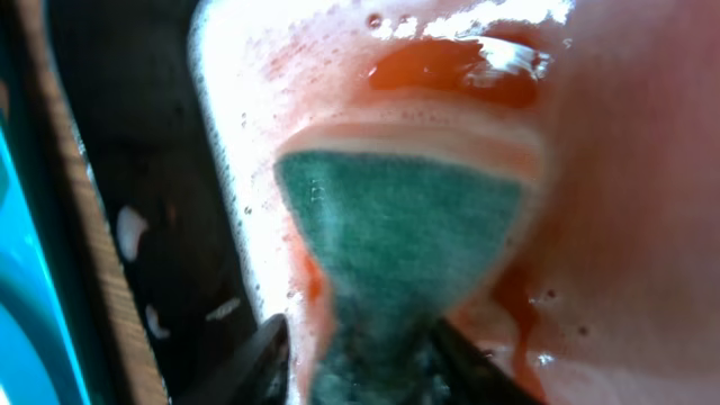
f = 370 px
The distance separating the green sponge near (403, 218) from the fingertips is 3.8 cm.
